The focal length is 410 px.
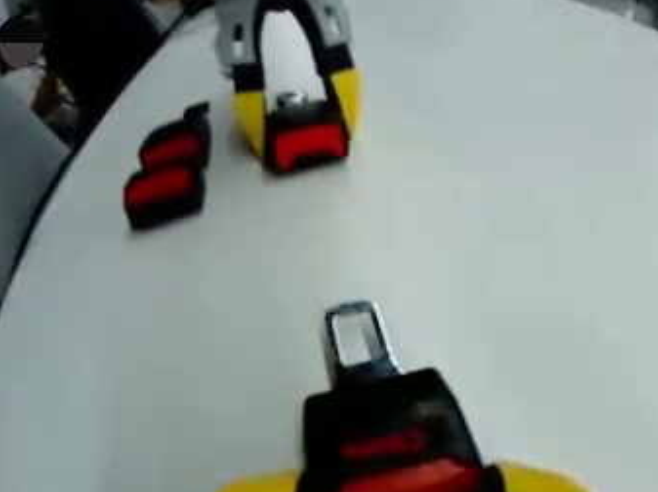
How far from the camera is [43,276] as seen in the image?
23.3 centimetres

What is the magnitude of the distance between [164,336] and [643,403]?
0.206m

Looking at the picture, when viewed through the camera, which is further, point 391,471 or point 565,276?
point 565,276

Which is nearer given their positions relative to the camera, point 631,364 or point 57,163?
point 631,364

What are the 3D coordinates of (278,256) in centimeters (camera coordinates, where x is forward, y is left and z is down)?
(20.6, 2.5, 0.5)

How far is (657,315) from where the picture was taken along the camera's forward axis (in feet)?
0.466

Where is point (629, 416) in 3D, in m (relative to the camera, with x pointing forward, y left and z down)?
(0.113, -0.110, 0.061)

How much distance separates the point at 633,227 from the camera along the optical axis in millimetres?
187

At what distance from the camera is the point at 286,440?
133 millimetres

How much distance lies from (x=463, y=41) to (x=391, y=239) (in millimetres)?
414

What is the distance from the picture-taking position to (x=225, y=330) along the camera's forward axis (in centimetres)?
17.5

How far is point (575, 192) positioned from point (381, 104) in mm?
178

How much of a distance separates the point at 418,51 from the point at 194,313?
0.413 metres

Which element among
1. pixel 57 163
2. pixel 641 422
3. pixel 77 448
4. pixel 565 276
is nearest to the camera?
pixel 641 422

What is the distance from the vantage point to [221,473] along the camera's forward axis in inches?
4.96

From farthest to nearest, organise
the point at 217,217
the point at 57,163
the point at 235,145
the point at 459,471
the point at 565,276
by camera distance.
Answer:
the point at 57,163
the point at 235,145
the point at 217,217
the point at 565,276
the point at 459,471

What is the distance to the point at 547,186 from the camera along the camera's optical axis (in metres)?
0.221

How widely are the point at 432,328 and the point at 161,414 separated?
0.382ft

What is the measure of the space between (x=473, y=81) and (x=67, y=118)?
1549 mm

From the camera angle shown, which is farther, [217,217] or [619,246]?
[217,217]

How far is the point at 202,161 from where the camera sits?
27.8cm

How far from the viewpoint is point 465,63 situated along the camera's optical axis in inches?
15.99

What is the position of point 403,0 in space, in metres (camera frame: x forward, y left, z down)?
(0.802, -0.146, -0.558)
